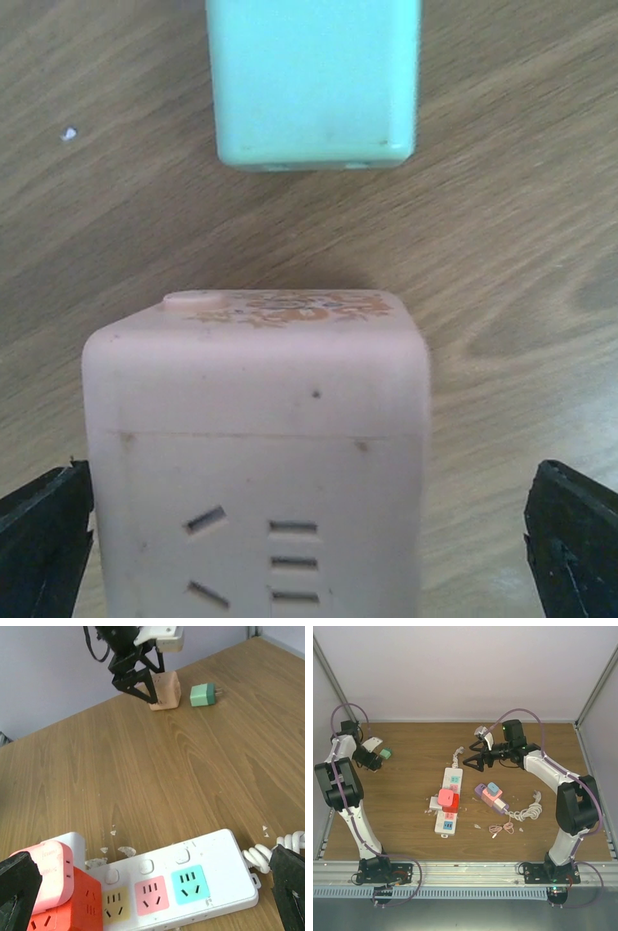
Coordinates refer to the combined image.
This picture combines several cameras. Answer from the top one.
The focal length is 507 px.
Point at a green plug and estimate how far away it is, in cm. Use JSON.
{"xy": [314, 80], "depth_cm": 9.6}
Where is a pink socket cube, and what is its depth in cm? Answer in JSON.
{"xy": [256, 451], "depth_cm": 7.7}
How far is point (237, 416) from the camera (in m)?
0.076
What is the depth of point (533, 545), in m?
0.092
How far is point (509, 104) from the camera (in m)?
0.118
